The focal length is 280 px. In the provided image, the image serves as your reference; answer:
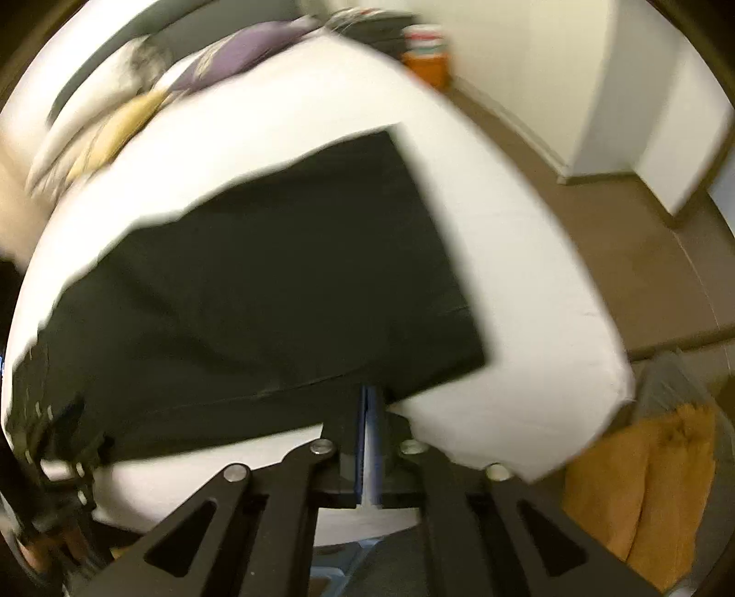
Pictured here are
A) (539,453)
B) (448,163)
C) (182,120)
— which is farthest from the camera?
(182,120)

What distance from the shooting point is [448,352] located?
146 mm

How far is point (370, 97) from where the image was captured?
0.915 ft

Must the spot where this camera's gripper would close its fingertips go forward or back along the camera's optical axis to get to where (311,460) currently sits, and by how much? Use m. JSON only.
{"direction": "back", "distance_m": 0.057}

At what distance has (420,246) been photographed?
0.567 ft

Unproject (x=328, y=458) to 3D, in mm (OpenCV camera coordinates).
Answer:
(-11, 40, 74)

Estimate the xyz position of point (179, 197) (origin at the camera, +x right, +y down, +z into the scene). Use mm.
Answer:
(-235, -151, 275)

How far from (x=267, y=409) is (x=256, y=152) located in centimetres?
28.6

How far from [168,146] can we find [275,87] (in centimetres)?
24.4

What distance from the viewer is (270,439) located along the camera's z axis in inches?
5.37

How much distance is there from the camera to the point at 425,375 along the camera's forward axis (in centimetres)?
14.3

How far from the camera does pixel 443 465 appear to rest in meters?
0.068

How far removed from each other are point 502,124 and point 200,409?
161.1 cm

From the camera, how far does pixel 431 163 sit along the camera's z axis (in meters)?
0.213

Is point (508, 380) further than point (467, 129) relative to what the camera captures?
No

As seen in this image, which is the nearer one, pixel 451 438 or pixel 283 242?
pixel 451 438

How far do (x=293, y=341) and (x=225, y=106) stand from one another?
55.7 cm

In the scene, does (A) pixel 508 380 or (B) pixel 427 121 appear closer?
(A) pixel 508 380

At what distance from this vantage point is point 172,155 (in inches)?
13.92

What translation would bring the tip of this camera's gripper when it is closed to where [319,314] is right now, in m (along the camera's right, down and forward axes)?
(-0.029, -0.039, 0.029)

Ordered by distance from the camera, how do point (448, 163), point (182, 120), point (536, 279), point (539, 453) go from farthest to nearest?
point (182, 120)
point (448, 163)
point (536, 279)
point (539, 453)

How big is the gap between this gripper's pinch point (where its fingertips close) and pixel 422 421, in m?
0.034

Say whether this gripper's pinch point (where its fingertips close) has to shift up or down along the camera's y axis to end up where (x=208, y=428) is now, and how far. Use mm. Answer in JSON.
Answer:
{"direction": "down", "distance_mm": 28}

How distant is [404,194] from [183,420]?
0.703 feet

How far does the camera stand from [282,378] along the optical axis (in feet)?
0.479

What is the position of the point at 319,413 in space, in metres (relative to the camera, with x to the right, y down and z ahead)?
(-0.025, 0.048, 0.138)

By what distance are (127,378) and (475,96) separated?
71.56 inches
